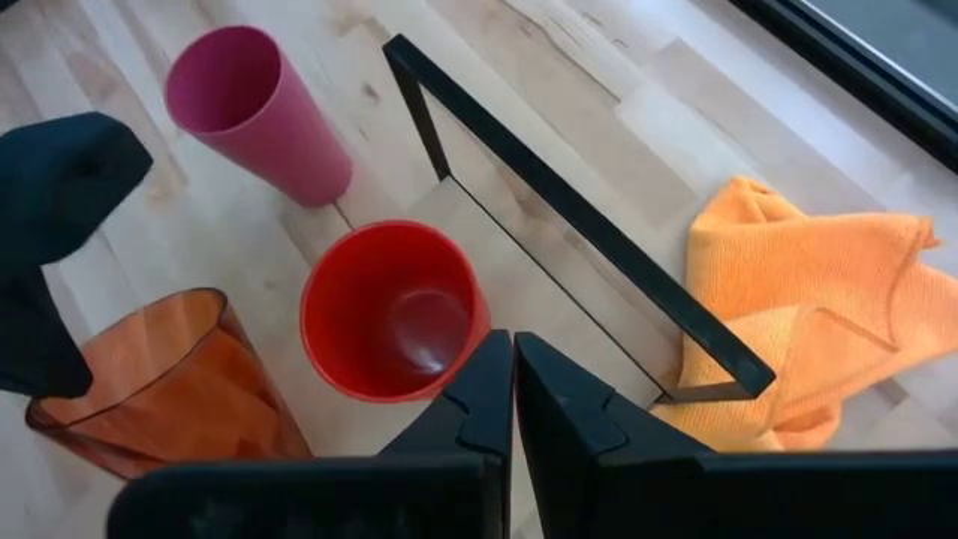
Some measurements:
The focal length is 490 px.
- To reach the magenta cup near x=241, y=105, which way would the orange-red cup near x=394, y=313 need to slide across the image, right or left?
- left
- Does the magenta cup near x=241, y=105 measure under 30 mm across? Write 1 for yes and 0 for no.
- 0
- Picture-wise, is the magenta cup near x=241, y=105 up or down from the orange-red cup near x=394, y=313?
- up
